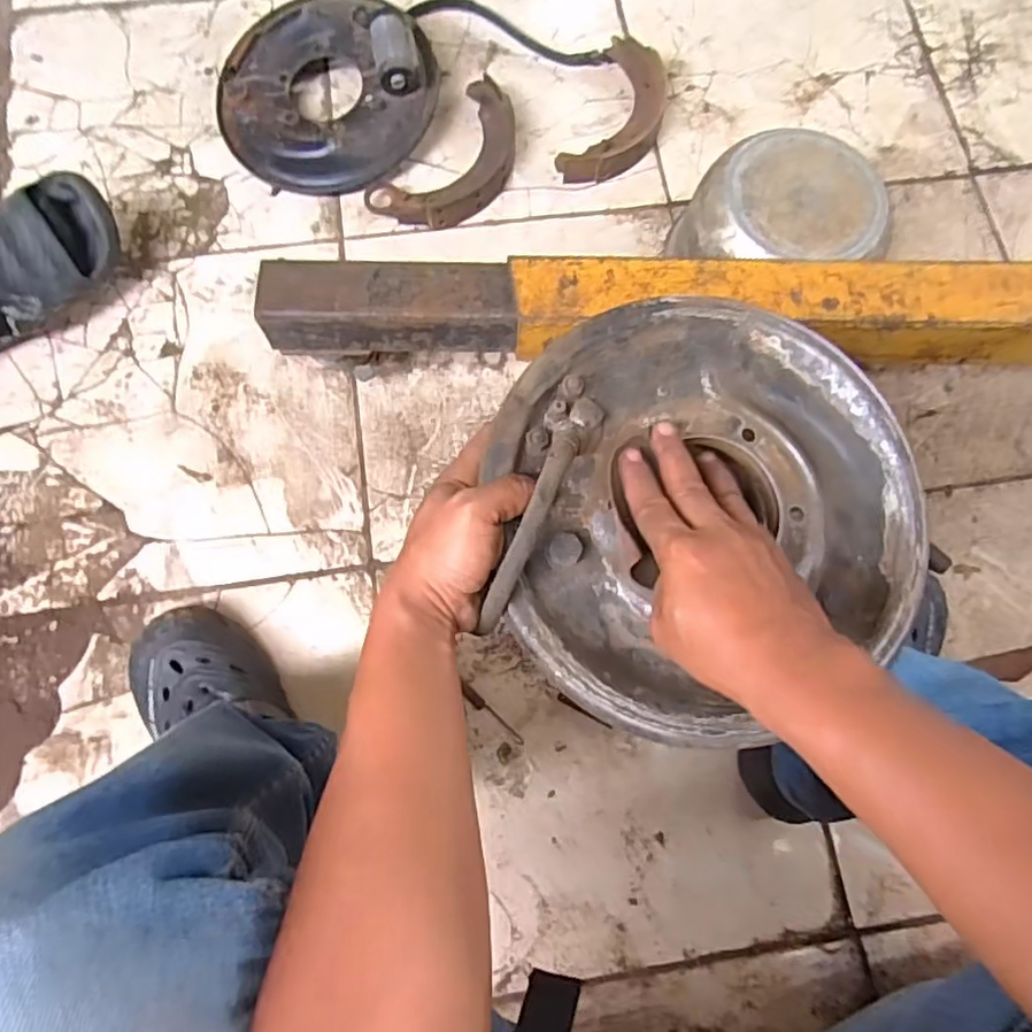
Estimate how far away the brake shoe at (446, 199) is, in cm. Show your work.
Edges: (498, 85), (374, 214)
Physical span across the line of sight ≈ 22.1 cm
Span in the image = √((498 − 374)² + (214 − 85)²) = 179 px
Focal length ≈ 690 px
Distance = focal length × physical span / span in the image = 690 × 22.1 / 179 = 85.2 cm
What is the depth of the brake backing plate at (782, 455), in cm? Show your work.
Edges: (703, 297), (703, 746)
Physical span across the line of sight ≈ 26.3 cm
Span in the image = 746 − 297 = 449 px
Distance = focal length × physical span / span in the image = 690 × 26.3 / 449 = 40.4 cm
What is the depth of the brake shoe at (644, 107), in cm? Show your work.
Edges: (635, 39), (567, 183)
Physical span across the line of sight ≈ 20.2 cm
Span in the image = √((635 − 567)² + (183 − 39)²) = 159 px
Distance = focal length × physical span / span in the image = 690 × 20.2 / 159 = 87.7 cm
